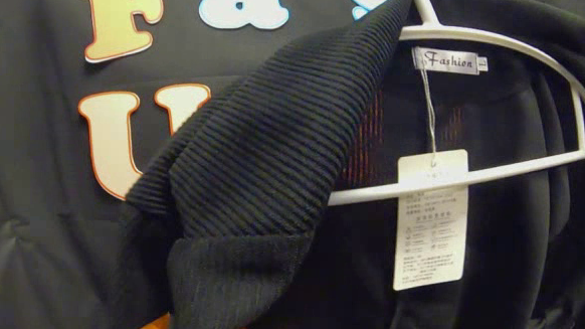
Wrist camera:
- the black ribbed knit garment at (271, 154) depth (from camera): 12.0 cm
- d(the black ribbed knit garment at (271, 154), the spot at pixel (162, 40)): 73.5 cm
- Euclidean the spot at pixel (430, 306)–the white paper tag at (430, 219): 6.9 cm
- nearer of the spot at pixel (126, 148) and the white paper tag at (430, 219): the white paper tag at (430, 219)
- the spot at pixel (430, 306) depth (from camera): 18.2 cm
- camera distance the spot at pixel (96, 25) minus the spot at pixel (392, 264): 47.7 cm
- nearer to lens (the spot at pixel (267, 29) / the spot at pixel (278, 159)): the spot at pixel (278, 159)
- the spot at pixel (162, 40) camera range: 69.5 cm
